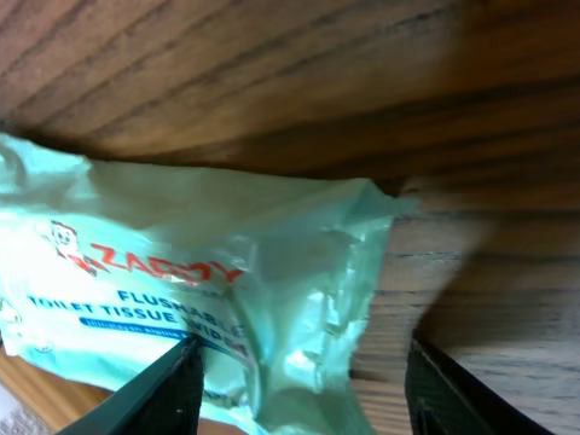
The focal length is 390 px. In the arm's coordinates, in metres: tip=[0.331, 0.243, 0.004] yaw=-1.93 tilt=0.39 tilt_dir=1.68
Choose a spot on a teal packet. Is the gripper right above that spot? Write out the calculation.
Teal packet: pixel (128, 255)
Where the gripper would land: (302, 359)
Offset right in the picture ≈ -0.040 m
Offset up in the picture ≈ 0.026 m
Picture right, in the arm's axes = (cos(yaw), sin(yaw)) = (cos(-1.93), sin(-1.93)) = (-0.352, -0.936)
Picture up, in the arm's axes = (-sin(yaw), cos(yaw)) = (0.936, -0.352)
Move = offset right × picture right + offset up × picture up = -0.040 × (-0.352, -0.936) + 0.026 × (0.936, -0.352) = (0.038, 0.028) m
New position = tip + move = (0.331, 0.243) + (0.038, 0.028) = (0.369, 0.271) m
Length of the move = √(0.038² + 0.028²) = 0.047 m
Lined up (within 0.02 m)? 0.047 ≥ 0.02, so no
